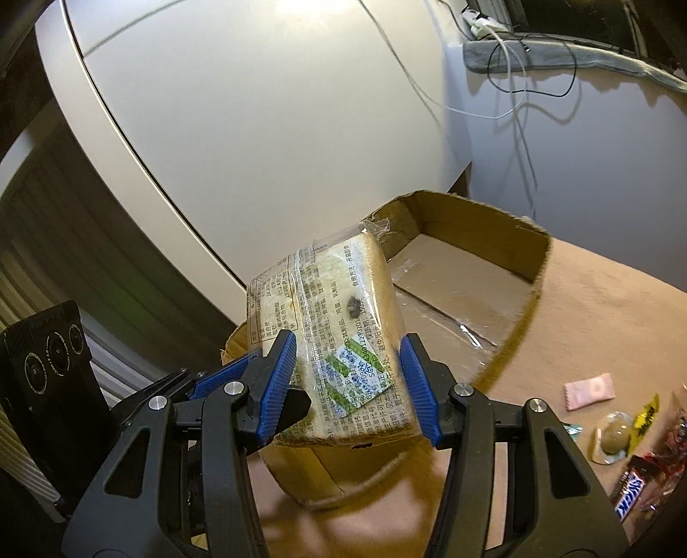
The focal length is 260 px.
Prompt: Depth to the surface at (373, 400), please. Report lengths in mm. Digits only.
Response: 100

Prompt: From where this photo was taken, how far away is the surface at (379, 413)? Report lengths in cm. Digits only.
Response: 9.7

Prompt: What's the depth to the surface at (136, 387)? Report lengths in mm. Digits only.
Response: 311

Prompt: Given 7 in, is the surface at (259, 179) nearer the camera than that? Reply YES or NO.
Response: NO

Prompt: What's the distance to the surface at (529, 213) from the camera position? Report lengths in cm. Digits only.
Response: 59.1

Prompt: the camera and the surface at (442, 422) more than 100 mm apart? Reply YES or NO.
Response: NO

